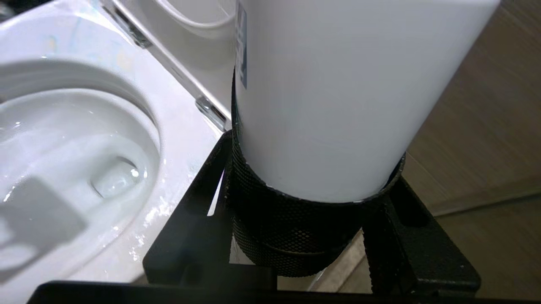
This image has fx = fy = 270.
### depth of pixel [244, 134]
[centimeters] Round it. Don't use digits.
Eight centimetres

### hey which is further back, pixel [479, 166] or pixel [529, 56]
Pixel [479, 166]

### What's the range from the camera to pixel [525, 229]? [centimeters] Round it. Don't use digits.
Forty-six centimetres

